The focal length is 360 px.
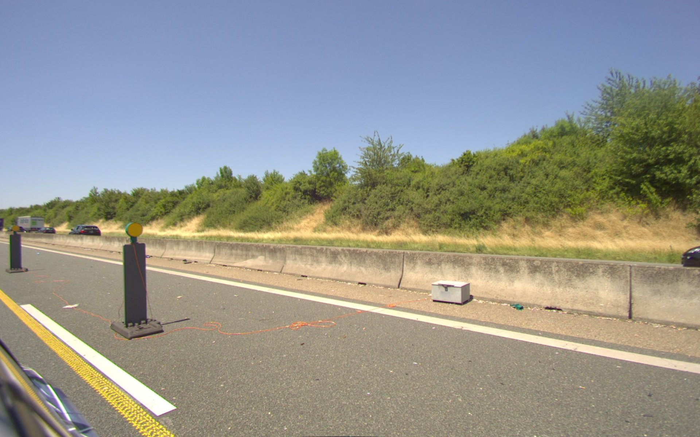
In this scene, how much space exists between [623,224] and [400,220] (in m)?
16.2

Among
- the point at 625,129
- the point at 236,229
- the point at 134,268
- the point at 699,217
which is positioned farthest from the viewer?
the point at 236,229

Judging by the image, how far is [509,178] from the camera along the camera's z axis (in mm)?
29511

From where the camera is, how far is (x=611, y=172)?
25798 mm

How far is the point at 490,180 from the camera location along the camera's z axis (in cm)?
2966

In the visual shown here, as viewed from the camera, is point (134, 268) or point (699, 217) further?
point (699, 217)

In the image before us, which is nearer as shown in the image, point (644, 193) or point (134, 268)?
point (134, 268)

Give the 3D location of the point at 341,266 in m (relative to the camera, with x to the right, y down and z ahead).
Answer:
(-0.07, 1.20, 9.20)

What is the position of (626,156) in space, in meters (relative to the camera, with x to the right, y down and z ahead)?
(18.34, -3.83, 23.63)

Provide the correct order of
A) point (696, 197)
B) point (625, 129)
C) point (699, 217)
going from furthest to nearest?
point (625, 129)
point (699, 217)
point (696, 197)

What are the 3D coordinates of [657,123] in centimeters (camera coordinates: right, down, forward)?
(2000, -581, 2324)

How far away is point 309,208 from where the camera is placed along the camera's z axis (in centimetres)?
4506

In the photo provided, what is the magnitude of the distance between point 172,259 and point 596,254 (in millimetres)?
21227

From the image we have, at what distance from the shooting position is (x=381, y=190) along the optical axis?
121ft

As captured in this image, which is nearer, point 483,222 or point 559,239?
point 559,239

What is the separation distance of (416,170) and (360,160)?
6.14 metres

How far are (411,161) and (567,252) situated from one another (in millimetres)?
24103

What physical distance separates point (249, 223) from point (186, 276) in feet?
120

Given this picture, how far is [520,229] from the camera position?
2596cm

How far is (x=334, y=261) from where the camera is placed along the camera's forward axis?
9310 mm

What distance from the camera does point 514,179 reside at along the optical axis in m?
29.3

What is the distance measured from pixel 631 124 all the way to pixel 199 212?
59869mm

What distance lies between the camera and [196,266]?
12.9m
